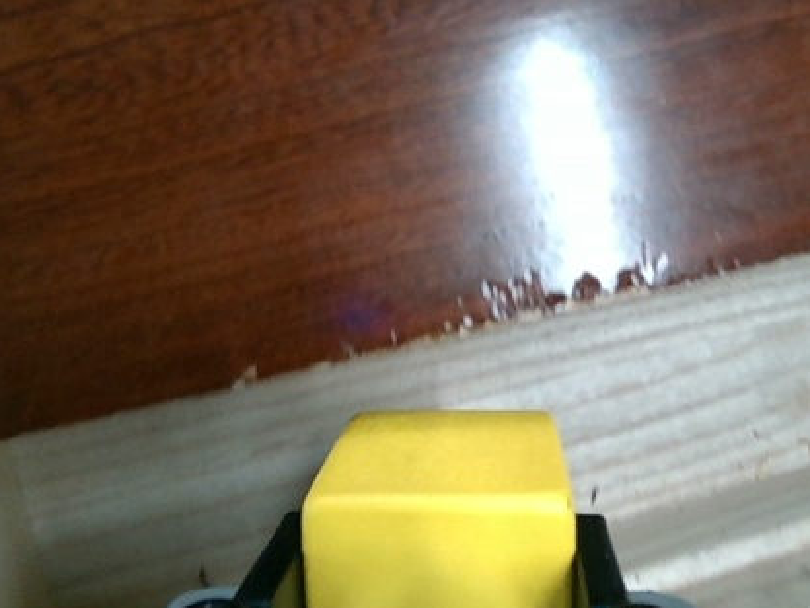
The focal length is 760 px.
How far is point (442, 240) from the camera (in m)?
0.166
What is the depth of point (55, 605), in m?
0.235
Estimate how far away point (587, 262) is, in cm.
17.1
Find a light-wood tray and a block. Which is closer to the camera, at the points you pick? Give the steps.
Light-wood tray: at (729, 418), depth ≈ 27.1 cm
Block: at (439, 573), depth ≈ 13.5 cm
Compare the depths: 13.5 < 27.1
Answer: block
